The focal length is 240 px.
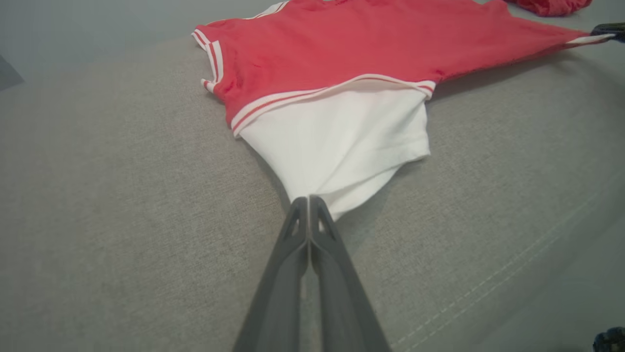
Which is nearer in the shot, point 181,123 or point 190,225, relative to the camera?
point 190,225

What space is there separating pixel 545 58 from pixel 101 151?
1.472ft

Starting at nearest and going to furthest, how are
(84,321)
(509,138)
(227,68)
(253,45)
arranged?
(84,321) < (509,138) < (227,68) < (253,45)

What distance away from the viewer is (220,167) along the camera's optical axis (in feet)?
0.545

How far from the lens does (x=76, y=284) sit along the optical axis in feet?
0.408

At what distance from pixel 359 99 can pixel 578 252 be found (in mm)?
194

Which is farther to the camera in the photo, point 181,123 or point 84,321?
point 181,123

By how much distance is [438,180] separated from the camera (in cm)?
16.7

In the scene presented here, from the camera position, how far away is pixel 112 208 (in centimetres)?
14.9

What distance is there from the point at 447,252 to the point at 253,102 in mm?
170

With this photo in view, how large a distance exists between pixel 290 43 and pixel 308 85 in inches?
3.72

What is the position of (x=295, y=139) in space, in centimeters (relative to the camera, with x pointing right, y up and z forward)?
(-1.0, 3.0, 15.8)

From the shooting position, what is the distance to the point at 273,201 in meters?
0.153

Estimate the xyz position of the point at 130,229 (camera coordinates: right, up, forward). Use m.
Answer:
(-0.108, -0.026, 0.142)

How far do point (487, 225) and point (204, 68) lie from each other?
28.7cm

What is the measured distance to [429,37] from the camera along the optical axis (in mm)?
269

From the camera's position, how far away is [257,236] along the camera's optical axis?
0.465 feet

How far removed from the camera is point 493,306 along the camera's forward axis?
0.138 m

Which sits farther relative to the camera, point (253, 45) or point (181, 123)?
point (253, 45)

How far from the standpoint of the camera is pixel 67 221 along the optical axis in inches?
5.66

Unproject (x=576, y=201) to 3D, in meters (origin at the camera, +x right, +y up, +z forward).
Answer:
(0.197, -0.012, 0.169)

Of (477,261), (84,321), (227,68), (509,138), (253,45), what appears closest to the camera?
(84,321)

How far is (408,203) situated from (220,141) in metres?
0.141
